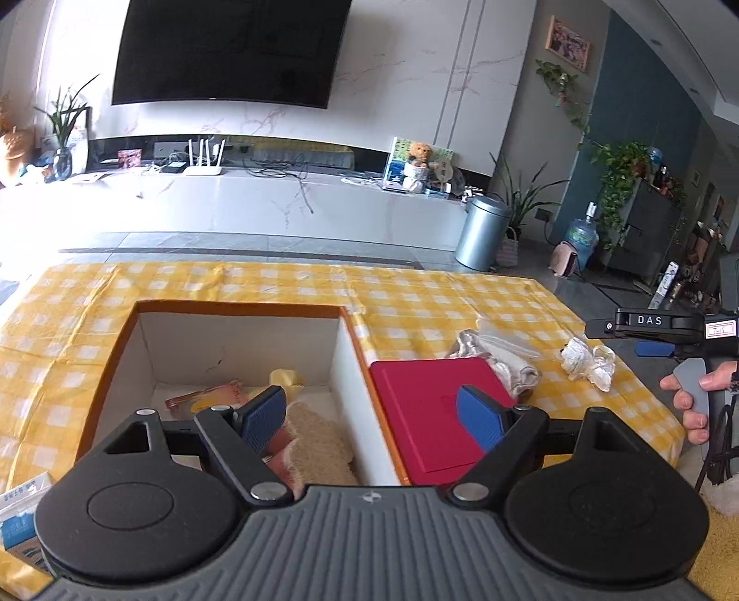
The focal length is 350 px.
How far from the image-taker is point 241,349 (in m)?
0.332

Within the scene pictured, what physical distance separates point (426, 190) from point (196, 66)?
1453 millimetres

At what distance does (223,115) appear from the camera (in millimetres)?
1505

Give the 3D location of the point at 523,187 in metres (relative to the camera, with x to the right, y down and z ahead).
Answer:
(1.095, -0.870, 2.222)

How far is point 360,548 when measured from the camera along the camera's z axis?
4.8cm

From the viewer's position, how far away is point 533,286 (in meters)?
0.810

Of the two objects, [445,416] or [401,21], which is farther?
[401,21]

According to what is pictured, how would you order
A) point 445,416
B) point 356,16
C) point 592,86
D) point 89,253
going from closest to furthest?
point 445,416 < point 89,253 < point 356,16 < point 592,86

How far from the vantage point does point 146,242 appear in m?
1.400

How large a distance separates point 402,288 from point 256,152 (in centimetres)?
149.6

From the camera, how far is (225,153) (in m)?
1.604

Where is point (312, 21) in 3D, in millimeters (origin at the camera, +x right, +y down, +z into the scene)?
(-286, -1406, 1245)

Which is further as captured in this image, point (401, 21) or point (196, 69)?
point (401, 21)

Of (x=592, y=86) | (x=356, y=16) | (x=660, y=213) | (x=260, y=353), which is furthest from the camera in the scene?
(x=660, y=213)

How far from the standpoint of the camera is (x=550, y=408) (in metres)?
0.433

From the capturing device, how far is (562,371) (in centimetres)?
51.8

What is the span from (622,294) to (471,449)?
2893mm

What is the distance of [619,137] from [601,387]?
2.870m

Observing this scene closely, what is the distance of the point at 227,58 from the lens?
4.107 ft

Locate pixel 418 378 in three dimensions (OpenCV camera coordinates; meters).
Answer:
(0.038, 0.056, 0.272)

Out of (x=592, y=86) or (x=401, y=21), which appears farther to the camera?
(x=592, y=86)

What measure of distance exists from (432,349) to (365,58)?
173.8 centimetres

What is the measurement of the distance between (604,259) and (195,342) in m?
3.111
